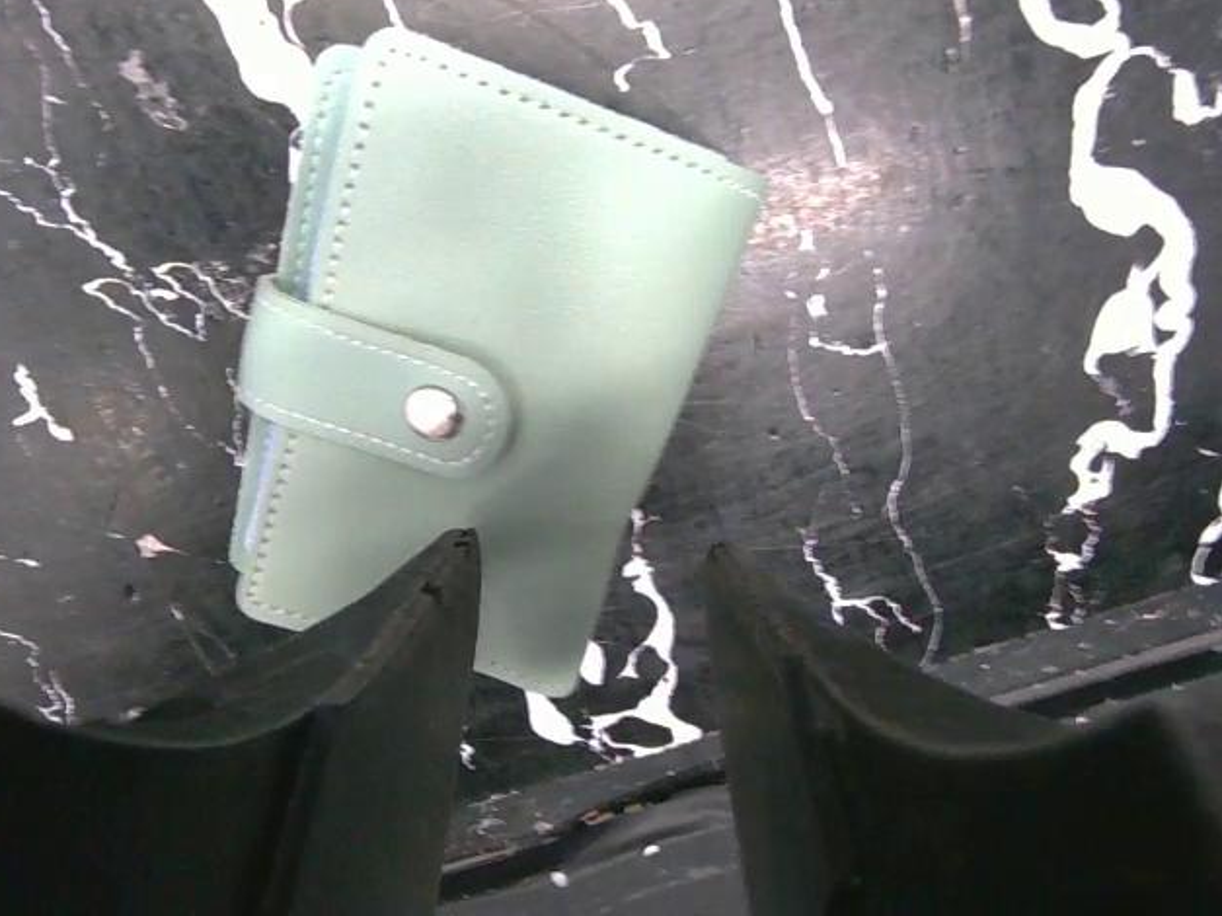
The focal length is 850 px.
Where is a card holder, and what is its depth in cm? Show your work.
Pixel: (486, 310)
Opposite edges: (255, 297), (662, 445)
Apparent size = √((662 − 255)² + (445 − 297)²) = 433 px
Real size ≈ 7.2 cm
Distance from the camera = focal length × real size / apparent size = 850 × 7.2 / 433 = 14.1 cm
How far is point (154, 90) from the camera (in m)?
0.140
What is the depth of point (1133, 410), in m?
0.188
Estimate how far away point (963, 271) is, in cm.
17.0
